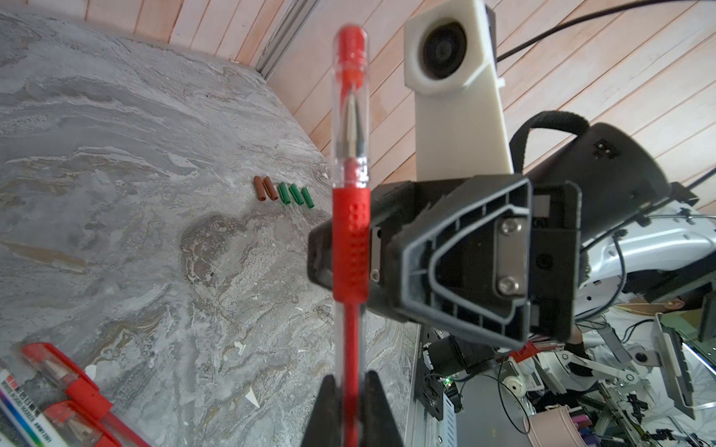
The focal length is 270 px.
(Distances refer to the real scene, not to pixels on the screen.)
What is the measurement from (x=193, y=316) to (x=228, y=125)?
333mm

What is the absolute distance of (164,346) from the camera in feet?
0.75

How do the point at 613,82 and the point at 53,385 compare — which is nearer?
the point at 53,385

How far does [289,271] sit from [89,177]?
237mm

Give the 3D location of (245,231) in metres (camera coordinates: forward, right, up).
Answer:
(0.370, -0.157, -0.012)

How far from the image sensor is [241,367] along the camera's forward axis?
0.880 feet

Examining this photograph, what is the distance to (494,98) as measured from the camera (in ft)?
0.39

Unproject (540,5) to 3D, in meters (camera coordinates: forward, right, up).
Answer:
(0.577, 0.373, 0.417)

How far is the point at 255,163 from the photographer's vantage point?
476 millimetres

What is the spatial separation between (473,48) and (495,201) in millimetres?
62

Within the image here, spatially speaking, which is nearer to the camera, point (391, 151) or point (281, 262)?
point (281, 262)

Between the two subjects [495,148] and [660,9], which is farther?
[660,9]

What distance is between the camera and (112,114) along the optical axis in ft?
1.04

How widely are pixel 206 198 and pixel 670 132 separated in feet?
2.94

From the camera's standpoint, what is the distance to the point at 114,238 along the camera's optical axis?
0.25 meters

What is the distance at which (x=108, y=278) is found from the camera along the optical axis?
8.88 inches

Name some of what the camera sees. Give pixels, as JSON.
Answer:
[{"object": "slim clear-barrelled pen", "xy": [350, 339]}]

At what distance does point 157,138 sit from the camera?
345 mm
